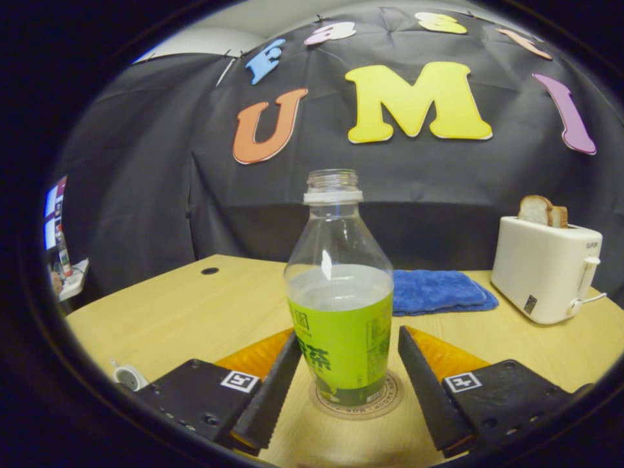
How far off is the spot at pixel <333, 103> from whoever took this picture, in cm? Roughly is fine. Maybe 51 cm.
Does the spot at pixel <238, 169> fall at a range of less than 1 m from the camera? Yes
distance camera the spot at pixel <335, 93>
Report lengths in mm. About 502 mm from the camera.
